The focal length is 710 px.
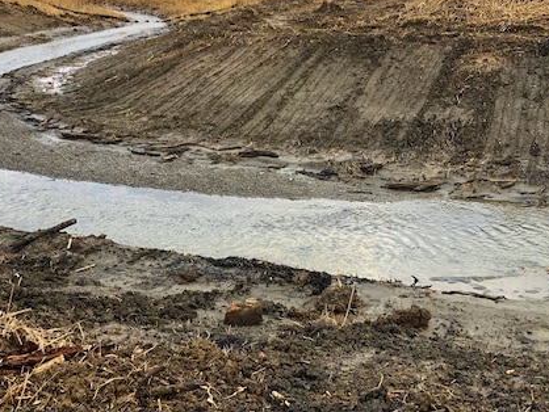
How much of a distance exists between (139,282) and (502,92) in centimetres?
534

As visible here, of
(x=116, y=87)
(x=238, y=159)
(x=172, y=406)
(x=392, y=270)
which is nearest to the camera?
(x=172, y=406)

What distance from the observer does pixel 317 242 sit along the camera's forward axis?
565 cm

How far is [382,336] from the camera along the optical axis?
12.3 ft

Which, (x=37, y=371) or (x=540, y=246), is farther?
(x=540, y=246)

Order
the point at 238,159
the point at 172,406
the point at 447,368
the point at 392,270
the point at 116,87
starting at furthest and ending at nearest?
the point at 116,87 → the point at 238,159 → the point at 392,270 → the point at 447,368 → the point at 172,406

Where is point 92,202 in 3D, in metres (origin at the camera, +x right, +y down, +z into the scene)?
(-1.68, -0.03, 6.62)

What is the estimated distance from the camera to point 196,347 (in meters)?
3.35

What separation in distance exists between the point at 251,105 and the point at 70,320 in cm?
563

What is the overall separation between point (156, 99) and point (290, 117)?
2.11 m

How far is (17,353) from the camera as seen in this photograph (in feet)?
10.2

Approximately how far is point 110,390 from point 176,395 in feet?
0.85

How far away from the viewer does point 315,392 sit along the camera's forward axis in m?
2.98

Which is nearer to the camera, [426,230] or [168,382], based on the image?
[168,382]

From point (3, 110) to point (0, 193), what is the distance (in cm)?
339

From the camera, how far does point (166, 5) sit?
829 inches

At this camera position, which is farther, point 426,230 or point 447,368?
point 426,230

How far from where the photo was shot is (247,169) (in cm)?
748

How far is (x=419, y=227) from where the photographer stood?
5953mm

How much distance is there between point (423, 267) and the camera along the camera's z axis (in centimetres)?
517

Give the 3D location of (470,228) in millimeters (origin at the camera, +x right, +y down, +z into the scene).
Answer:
(1623, 189, 5898)

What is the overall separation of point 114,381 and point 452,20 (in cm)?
852

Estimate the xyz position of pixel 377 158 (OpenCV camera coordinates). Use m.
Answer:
(1.10, -0.51, 7.62)
